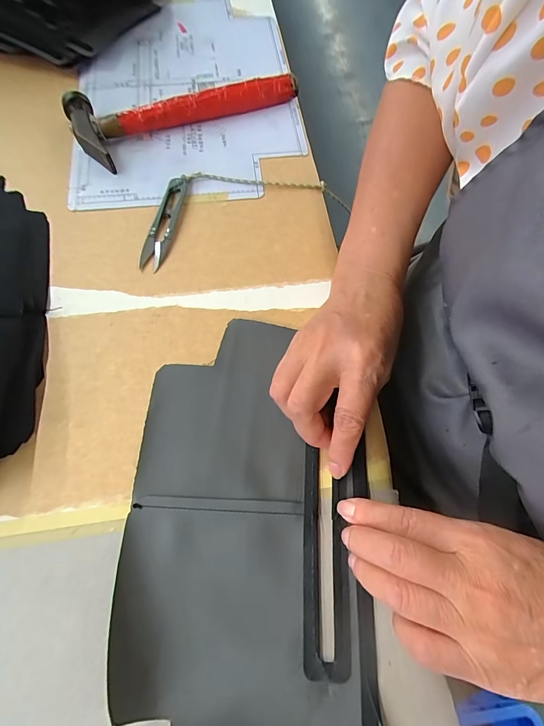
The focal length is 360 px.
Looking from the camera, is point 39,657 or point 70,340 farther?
point 70,340

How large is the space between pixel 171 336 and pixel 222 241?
0.106m

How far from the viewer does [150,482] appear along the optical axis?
0.835ft

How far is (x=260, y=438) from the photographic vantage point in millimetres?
269

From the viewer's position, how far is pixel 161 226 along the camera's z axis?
33.8cm

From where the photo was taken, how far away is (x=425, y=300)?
0.301 m

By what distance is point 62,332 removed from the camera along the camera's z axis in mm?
298

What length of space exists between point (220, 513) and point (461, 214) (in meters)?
0.253

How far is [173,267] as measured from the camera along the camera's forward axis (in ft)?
1.066

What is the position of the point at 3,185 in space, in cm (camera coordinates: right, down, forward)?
(-26.2, -17.3, 35.1)

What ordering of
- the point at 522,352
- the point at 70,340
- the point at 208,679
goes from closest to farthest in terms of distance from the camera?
the point at 522,352 → the point at 208,679 → the point at 70,340

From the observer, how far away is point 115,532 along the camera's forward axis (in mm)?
243

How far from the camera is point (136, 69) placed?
1.386 feet

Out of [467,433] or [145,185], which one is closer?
[467,433]

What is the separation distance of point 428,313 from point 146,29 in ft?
1.628

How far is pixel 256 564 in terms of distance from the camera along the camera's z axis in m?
0.240

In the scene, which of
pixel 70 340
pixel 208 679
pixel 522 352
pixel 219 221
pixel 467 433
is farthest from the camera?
pixel 219 221

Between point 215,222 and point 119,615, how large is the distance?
321 millimetres

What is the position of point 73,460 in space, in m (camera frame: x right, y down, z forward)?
(-0.143, 0.071, 0.260)

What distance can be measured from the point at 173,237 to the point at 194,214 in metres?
0.035

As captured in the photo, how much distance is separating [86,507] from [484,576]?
0.246m

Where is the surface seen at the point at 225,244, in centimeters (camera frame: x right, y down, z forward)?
(-4.3, -11.1, 33.7)

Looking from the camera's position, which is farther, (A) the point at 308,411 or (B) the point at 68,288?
(B) the point at 68,288
